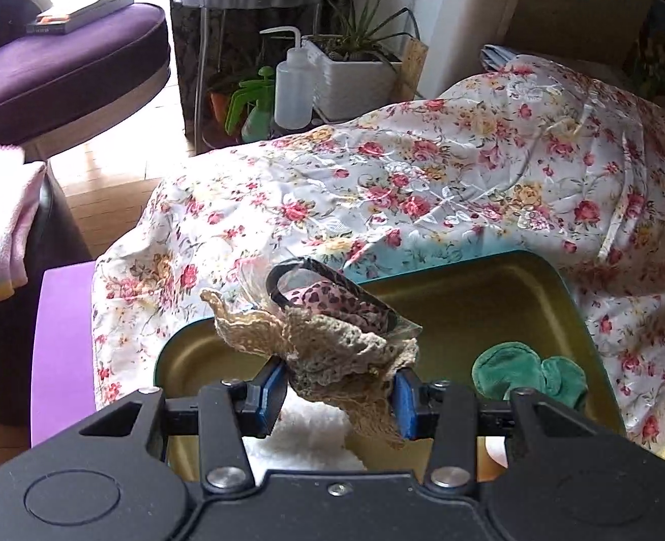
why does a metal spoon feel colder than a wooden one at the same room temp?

Metal conducts heat away from your hand faster than wood does.

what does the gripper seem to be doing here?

picking up a bundle of fabric items

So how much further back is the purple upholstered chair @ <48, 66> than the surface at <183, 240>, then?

0.133 meters

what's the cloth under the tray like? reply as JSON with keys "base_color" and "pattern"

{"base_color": "white", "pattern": "floral"}

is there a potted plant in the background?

Yes, there is

